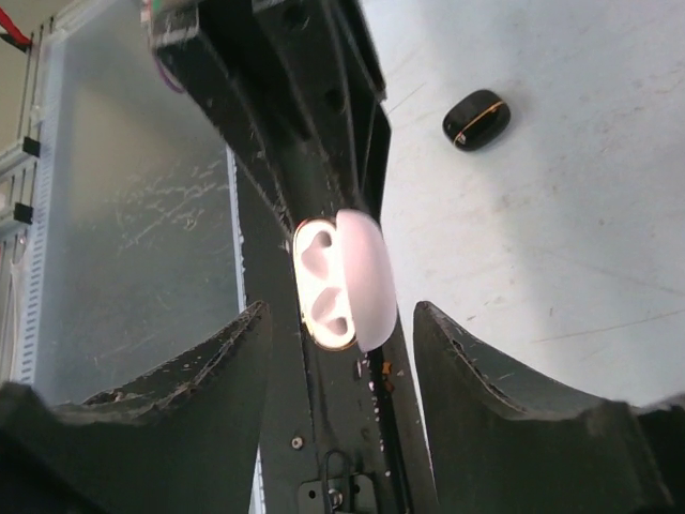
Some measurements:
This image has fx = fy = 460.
At what distance from the camera does pixel x=8, y=372 appear? 62.0 centimeters
camera to pixel x=93, y=328 distance pls 56.1 centimeters
Pixel x=115, y=344 is how far from the camera? 53.6 centimeters
How far back from the lens is pixel x=675, y=82? 33.8 centimeters
Depth reading at pixel x=85, y=358? 55.3 centimeters
distance pixel x=93, y=328 and pixel x=115, y=344 4.8 centimeters
